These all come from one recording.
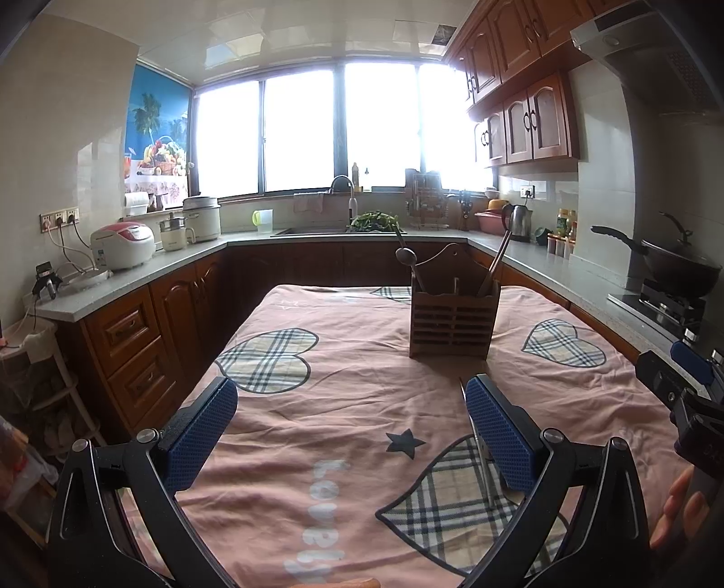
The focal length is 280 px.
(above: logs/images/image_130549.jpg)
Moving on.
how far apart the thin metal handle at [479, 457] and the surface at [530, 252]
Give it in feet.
3.9 ft
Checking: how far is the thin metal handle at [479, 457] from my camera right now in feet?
0.8 ft
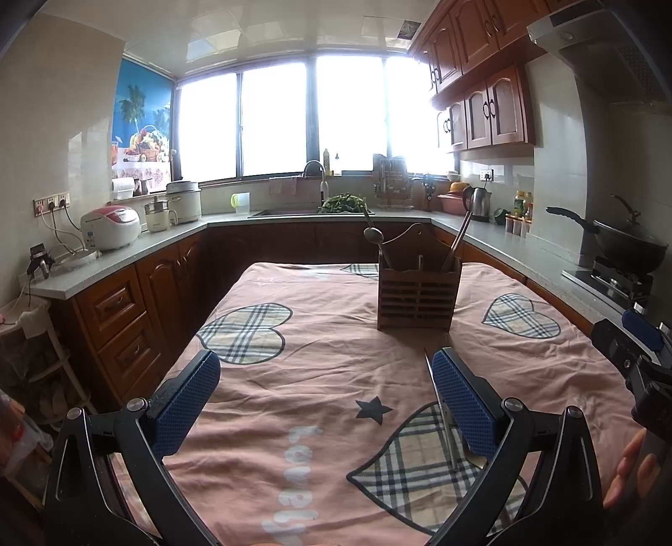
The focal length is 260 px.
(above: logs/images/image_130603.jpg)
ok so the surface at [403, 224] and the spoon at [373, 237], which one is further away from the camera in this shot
the surface at [403, 224]
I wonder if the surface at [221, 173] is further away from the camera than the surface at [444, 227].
yes
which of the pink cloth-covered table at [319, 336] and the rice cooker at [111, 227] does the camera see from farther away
the rice cooker
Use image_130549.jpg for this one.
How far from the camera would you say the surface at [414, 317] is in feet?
1.4 ft
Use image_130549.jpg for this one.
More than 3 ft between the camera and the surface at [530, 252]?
yes
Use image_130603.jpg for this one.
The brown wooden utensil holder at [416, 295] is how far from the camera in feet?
1.4 ft
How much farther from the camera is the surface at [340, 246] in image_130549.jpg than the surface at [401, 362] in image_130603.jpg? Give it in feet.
3.8 ft
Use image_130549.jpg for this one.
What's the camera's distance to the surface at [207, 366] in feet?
4.4 ft
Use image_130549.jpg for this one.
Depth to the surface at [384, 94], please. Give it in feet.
6.1 ft
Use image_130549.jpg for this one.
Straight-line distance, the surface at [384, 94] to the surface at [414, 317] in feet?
7.3 ft
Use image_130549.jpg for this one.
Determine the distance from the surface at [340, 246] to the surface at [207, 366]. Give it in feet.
3.2 ft
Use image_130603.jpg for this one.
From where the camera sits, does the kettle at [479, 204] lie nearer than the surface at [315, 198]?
yes
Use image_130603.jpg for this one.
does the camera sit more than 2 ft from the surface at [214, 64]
yes
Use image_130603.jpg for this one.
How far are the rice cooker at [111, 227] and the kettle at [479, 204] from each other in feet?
6.8 ft
